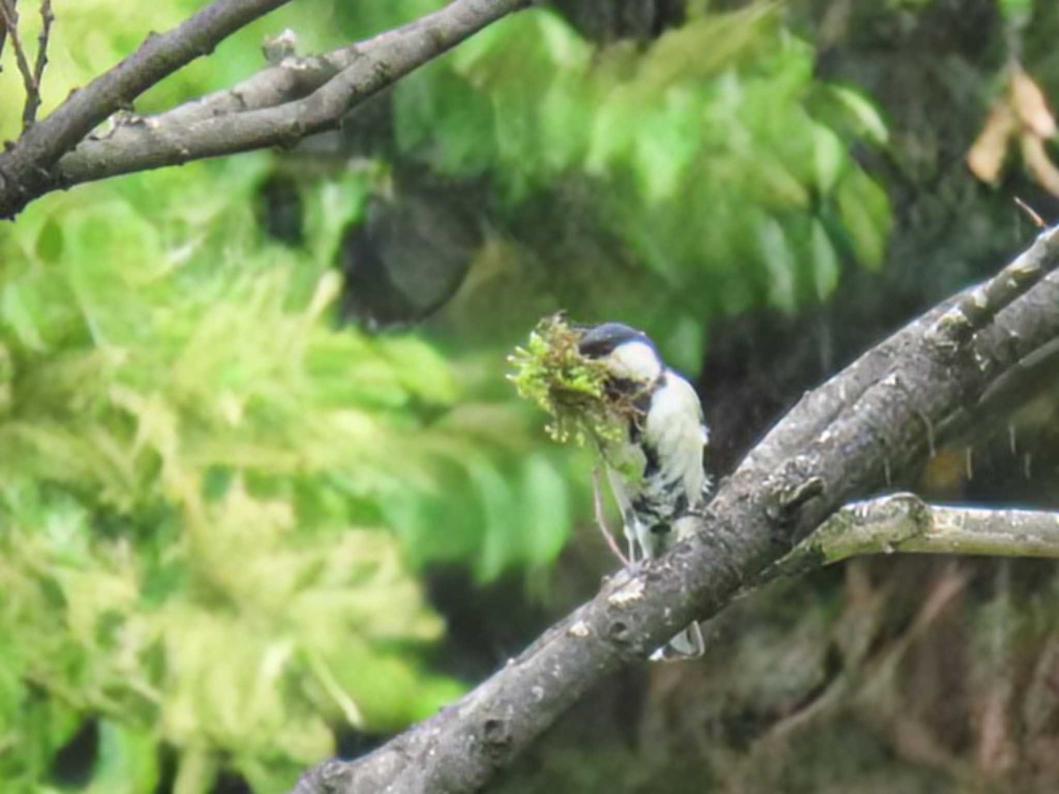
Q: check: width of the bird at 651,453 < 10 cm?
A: yes
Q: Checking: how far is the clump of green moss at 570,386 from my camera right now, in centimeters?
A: 76.4 cm
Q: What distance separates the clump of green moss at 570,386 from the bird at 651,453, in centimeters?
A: 19.0 cm
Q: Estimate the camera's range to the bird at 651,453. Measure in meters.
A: 0.948 m
